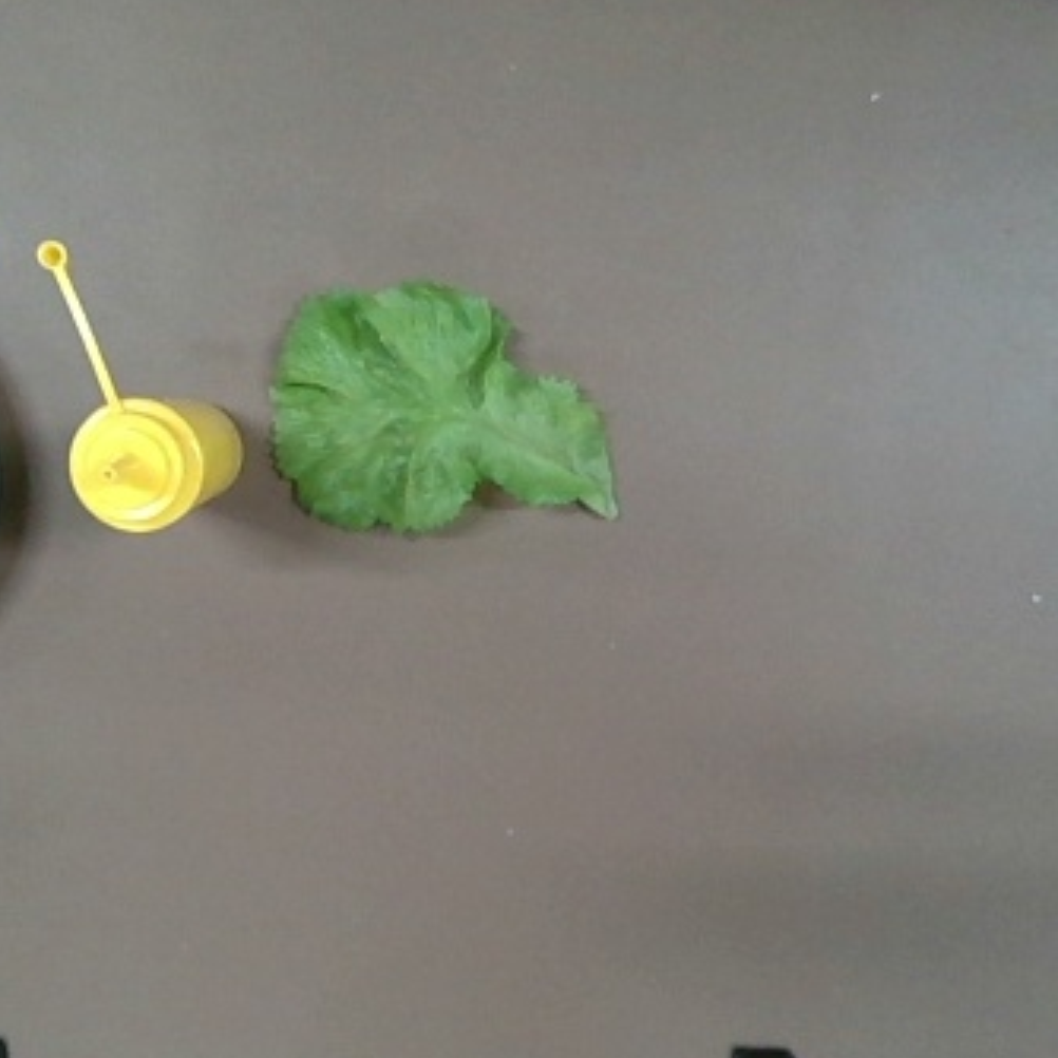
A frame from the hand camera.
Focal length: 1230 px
Input: width of the lettuce leaf @ (429,413)?
Output: I'd put it at 5.7 in.
Input: Farther one, the yellow squeeze bottle @ (153,460) or the lettuce leaf @ (429,413)?
Output: It's the lettuce leaf.
